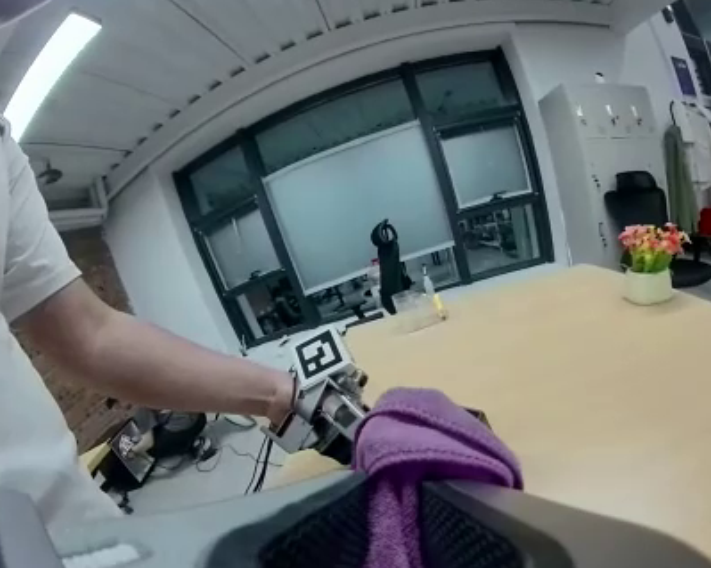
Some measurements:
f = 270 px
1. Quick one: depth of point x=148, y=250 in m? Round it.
2.6 m.
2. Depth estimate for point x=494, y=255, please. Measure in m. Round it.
2.5 m.
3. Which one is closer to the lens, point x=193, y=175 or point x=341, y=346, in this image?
Point x=341, y=346.
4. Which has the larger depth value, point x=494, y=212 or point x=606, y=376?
Point x=494, y=212.
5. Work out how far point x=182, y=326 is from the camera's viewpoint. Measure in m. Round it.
2.7 m.
